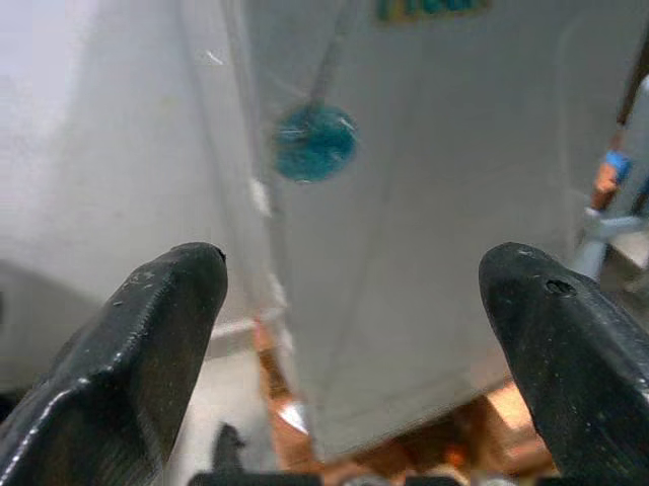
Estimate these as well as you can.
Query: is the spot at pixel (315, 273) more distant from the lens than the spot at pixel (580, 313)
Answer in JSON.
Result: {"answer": true}
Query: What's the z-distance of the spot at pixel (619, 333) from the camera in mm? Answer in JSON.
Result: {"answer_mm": 63}
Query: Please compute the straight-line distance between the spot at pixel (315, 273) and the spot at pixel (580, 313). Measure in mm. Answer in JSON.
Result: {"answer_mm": 349}
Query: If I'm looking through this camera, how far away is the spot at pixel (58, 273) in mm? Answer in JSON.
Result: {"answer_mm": 882}
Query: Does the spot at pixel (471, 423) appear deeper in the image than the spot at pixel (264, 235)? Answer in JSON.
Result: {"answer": true}
